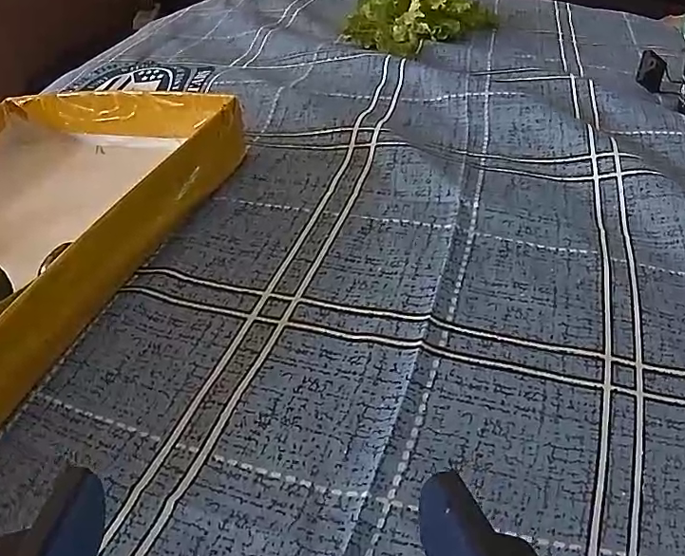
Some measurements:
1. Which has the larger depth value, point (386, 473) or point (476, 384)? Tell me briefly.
Point (476, 384) is the more distant one.
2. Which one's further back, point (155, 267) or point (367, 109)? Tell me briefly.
Probably point (367, 109).
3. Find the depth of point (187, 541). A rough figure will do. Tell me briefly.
Estimated at 17 cm.
